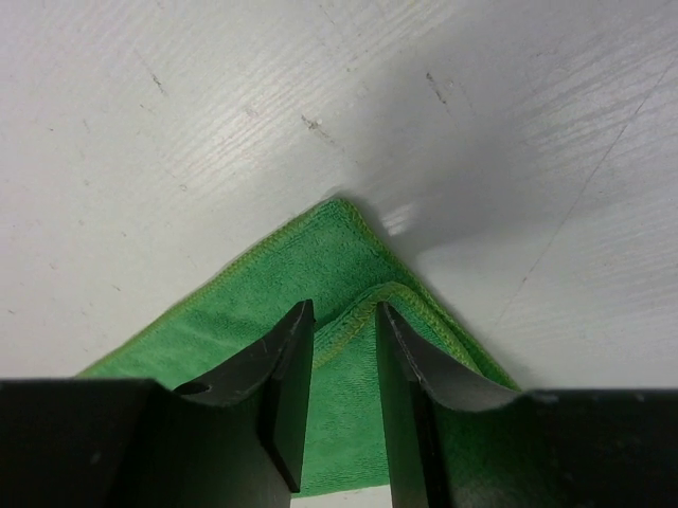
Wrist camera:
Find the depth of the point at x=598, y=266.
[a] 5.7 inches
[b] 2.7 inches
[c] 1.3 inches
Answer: a
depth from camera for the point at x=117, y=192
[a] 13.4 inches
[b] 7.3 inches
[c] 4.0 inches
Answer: b
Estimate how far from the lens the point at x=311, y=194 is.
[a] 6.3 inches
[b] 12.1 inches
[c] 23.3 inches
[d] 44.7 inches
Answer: a
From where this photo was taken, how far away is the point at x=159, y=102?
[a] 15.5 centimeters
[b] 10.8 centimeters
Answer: a
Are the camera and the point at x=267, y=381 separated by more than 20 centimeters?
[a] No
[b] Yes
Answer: a
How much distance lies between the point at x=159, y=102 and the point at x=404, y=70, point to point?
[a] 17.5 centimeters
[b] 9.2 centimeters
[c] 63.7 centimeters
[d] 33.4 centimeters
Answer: b
